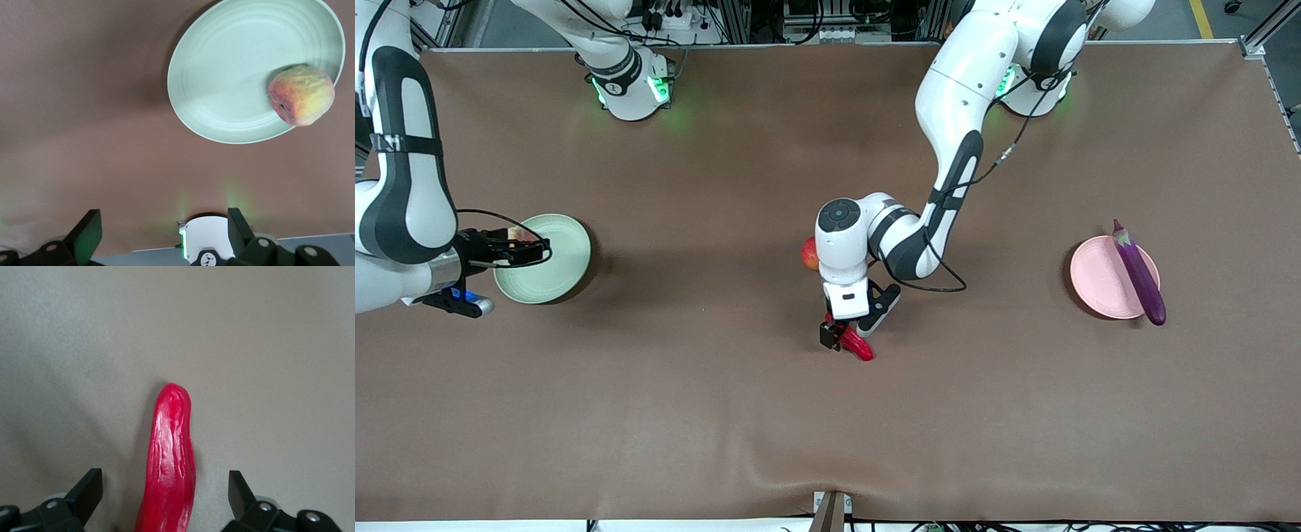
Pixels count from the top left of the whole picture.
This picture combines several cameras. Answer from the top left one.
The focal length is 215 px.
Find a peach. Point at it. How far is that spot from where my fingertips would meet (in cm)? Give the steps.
Where the fingertips would meet: at (164, 212), depth ≈ 16.4 cm
Peach: at (301, 95), depth ≈ 25.7 cm
Ahead = object depth - fingertip depth = 25.7 - 16.4 = 9.3 cm
Right of the fingertips ≈ 15.9 cm
Down from the fingertips ≈ -10.7 cm
Straight-line distance = sqrt(ahead^2 + right^2 + down^2) = sqrt(9.3^2 + 15.9^2 + (-10.7)^2) = 21.3 cm
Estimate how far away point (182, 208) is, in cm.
57.7
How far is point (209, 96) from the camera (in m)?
0.325
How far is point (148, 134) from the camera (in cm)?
39.1
